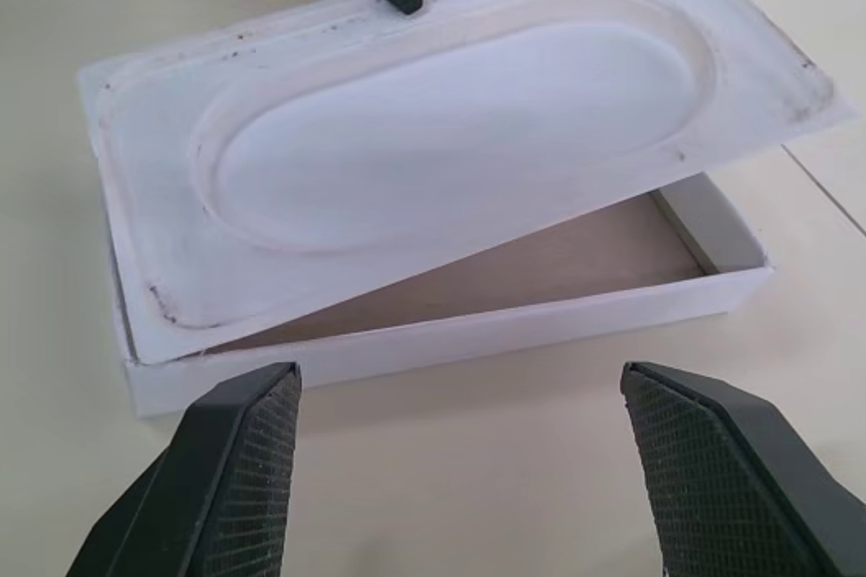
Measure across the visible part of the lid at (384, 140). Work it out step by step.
Physical size ≈ 17.8 cm
Edges: (110, 219), (776, 29)
Apparent size = √((776 − 110)² + (219 − 29)²) = 693 px
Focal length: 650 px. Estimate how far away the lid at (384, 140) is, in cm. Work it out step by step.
Depth = focal length × physical size / apparent size = 650 × 17.8 / 693 = 16.7 cm
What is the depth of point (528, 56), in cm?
17.4
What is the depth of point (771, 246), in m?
0.230
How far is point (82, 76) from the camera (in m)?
0.163
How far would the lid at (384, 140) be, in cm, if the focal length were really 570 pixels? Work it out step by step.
Depth = focal length × physical size / apparent size = 570 × 17.8 / 693 = 14.6 cm
